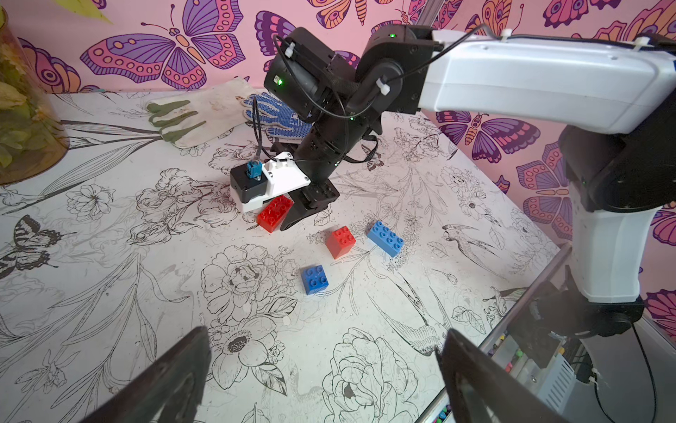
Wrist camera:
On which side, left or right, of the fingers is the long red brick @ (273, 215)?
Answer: Left
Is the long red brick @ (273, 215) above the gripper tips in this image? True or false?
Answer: True
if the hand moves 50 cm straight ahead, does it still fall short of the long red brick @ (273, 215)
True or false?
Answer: False
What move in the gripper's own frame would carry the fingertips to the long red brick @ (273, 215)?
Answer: Left 9.5 cm, then down 10.3 cm, then forward 28.8 cm
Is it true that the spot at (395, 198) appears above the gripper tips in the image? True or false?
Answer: True
